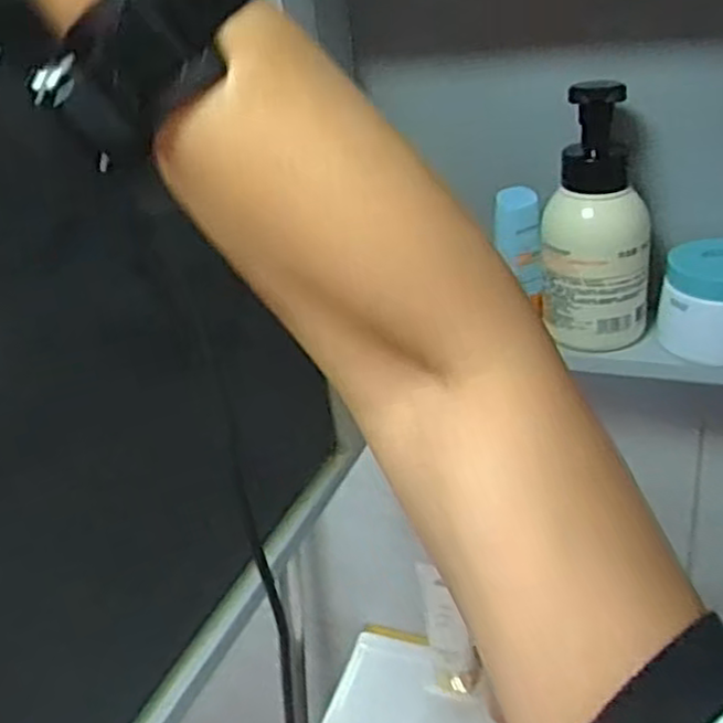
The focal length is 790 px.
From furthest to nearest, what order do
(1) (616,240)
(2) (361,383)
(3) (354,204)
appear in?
(1) (616,240) → (2) (361,383) → (3) (354,204)

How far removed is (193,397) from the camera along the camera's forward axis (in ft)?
1.754

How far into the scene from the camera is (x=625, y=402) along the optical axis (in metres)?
0.618

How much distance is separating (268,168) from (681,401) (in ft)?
1.507

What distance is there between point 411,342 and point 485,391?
26mm

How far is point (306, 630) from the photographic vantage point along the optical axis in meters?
0.873

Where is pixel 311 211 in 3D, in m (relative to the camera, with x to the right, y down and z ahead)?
(-0.014, -0.044, 0.227)

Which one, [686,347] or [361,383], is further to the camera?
[686,347]

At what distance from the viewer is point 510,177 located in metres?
0.566

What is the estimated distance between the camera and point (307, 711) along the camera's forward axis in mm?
893

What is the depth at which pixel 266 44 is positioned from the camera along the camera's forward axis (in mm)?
222

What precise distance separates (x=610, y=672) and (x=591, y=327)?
361 millimetres

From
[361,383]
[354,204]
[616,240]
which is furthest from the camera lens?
[616,240]

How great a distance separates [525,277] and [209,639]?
31.6 cm

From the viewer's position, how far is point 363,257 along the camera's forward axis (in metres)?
0.228

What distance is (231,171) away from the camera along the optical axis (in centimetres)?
22.9

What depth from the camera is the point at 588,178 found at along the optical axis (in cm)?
51.4

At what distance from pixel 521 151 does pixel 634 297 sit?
0.421 feet

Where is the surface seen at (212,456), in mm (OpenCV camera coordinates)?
(-100, 62, 545)

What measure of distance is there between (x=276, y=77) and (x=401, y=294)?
0.072m

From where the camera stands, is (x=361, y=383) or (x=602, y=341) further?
(x=602, y=341)

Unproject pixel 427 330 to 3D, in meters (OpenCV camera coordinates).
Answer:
(0.020, -0.010, 0.235)
